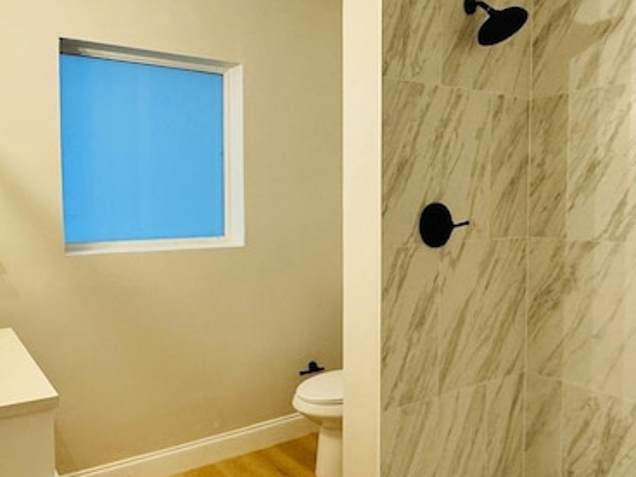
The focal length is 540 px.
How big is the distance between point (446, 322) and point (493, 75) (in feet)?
3.28

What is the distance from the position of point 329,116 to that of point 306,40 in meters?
0.43

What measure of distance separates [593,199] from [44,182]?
222 cm

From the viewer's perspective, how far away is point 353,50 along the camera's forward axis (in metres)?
1.97

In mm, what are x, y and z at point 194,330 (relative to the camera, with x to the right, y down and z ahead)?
(-620, 456, 2623)

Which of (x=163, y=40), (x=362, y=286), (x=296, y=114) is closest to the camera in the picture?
(x=362, y=286)

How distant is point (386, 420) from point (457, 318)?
487 millimetres

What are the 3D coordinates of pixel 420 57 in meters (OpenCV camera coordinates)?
(0.36, -0.65, 1.96)

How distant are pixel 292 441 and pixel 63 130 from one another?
201cm

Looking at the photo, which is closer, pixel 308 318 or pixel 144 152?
pixel 144 152

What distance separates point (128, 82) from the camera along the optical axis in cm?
249

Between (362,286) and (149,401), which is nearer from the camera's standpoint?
(362,286)

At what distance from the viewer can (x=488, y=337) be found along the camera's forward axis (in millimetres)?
2270

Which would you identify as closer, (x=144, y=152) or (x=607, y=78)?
(x=607, y=78)

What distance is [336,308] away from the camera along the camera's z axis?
315cm

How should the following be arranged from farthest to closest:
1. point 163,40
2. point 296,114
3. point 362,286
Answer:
point 296,114, point 163,40, point 362,286

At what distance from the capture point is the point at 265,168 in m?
2.80

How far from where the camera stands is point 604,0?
6.99 ft

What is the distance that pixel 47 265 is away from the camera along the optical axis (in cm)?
220

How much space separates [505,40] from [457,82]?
12.4 inches

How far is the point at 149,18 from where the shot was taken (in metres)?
2.40

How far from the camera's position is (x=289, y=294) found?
116 inches

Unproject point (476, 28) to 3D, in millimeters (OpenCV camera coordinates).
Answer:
(595, -805, 2106)
